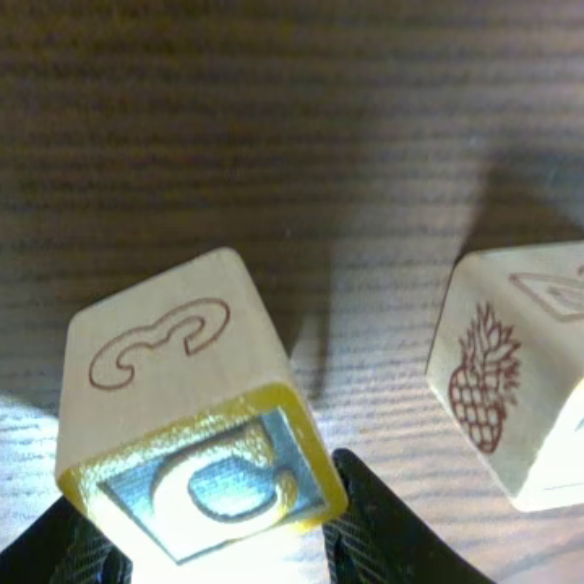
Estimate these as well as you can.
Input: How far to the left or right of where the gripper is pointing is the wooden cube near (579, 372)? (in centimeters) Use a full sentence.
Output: Relative to the jaws, the side-to-side position of the wooden cube near (579, 372) is 4.6 cm to the right.
